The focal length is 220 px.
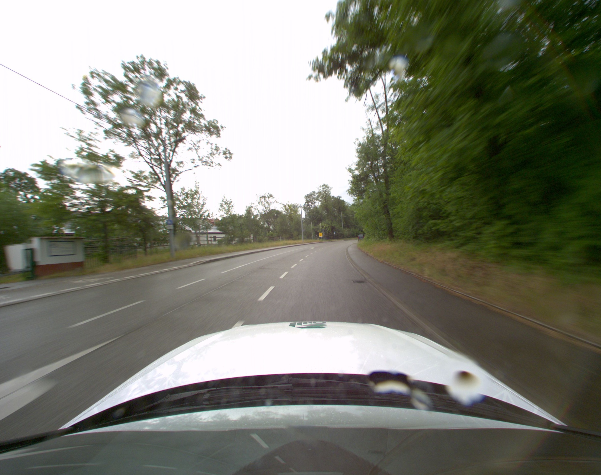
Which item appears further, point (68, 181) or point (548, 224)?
point (68, 181)

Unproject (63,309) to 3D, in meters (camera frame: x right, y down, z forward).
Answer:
(-5.33, 1.59, 4.96)

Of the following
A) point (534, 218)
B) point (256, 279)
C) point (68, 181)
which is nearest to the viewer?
point (534, 218)

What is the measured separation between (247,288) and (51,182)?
13436 mm

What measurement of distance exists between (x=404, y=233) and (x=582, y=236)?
445 inches

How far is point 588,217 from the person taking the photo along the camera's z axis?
3.28 m

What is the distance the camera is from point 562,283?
3.73m

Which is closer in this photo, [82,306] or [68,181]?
[82,306]

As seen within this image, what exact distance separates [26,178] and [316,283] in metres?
50.4

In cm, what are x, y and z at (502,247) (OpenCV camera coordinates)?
(470, 26, 536)

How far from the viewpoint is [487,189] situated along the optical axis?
16.4ft

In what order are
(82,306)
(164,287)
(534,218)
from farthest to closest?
(164,287) → (82,306) → (534,218)

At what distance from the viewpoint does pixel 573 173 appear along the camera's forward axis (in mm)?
3443

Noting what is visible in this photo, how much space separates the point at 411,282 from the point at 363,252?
437 inches

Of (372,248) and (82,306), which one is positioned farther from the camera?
(372,248)

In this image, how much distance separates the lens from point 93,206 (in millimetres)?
11820

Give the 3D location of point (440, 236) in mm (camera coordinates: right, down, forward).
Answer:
(5793, 14, 9572)

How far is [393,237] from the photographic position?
15.3 metres

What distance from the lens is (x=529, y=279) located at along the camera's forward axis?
412cm

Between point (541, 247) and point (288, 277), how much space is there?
268 inches

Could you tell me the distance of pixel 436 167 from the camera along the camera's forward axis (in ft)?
17.7

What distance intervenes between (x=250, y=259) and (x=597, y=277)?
591 inches

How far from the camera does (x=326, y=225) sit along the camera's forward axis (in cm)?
7617
